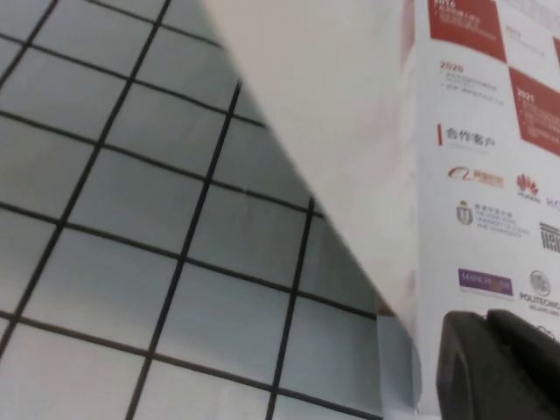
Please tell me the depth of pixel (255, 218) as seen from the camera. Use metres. 0.246 metres.
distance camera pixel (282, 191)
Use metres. 0.258 metres.
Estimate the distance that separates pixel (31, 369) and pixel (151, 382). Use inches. 1.7 inches.
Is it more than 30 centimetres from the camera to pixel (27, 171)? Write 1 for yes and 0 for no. 0
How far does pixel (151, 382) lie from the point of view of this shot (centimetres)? 20.1 centimetres.
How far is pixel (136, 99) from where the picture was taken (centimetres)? 25.3 centimetres.
